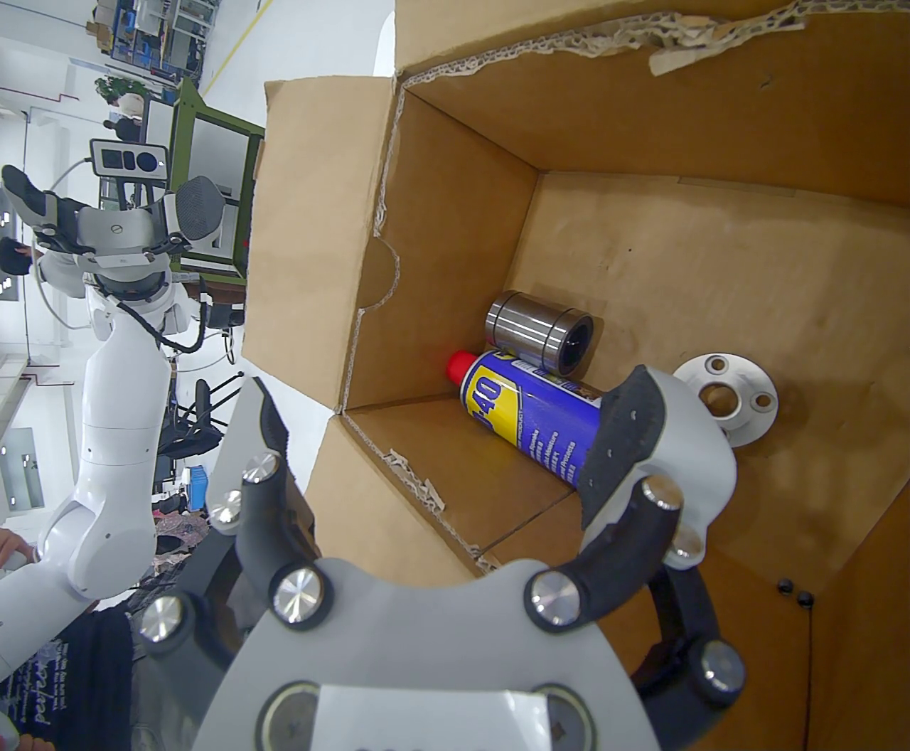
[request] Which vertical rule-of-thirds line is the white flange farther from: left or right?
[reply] Left
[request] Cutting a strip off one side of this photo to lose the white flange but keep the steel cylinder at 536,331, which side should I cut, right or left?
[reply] Right
